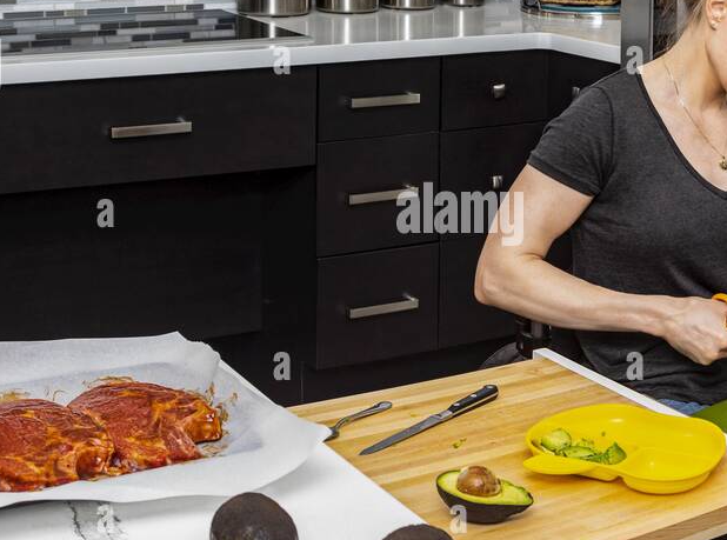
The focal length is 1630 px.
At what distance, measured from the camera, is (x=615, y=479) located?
153cm

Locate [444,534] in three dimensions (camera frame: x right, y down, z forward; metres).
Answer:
(0.06, 0.20, 1.25)

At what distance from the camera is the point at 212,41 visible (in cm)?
349

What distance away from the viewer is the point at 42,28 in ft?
12.0

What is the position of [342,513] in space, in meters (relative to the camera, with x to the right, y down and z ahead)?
(-0.02, 0.21, 1.44)

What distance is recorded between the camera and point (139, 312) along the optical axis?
365 centimetres

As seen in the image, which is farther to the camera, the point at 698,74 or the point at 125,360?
the point at 698,74

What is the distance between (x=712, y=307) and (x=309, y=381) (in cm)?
191

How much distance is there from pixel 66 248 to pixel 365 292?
0.66 m

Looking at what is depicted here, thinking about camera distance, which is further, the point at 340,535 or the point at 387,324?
the point at 387,324

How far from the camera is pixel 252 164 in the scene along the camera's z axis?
3455 mm

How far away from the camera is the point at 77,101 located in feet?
10.7

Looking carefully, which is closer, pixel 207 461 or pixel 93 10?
pixel 207 461

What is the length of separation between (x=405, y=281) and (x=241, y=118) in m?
0.57

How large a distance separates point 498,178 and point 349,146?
1.35ft

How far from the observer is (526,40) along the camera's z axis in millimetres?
3723

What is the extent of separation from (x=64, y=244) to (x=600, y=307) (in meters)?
1.79

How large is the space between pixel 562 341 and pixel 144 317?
5.64ft

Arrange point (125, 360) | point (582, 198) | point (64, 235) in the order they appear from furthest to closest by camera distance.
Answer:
point (64, 235), point (582, 198), point (125, 360)

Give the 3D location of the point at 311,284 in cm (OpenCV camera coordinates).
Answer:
(-11, 3, 362)

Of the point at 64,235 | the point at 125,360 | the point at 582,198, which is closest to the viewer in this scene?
the point at 125,360

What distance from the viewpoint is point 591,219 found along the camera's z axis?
2.10 metres

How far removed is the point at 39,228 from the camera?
3.48 m
